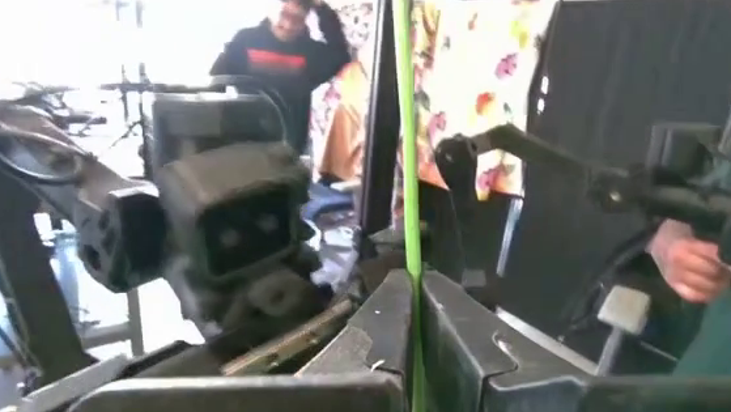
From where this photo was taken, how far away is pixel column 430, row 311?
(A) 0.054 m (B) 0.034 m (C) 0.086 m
C
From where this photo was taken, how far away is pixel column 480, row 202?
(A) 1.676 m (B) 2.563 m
B
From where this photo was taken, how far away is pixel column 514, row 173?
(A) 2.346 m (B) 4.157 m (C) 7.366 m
A
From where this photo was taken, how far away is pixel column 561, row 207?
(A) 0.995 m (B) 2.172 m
B
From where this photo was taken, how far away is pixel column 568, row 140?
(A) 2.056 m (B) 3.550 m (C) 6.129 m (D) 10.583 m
A
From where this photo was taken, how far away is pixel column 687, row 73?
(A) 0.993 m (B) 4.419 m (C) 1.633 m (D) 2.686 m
C
